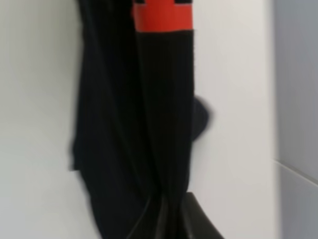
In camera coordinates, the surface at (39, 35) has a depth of 29 cm.
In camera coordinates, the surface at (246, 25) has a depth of 37 cm.
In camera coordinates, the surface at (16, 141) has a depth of 31 cm.
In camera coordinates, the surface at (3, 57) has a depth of 28 cm.
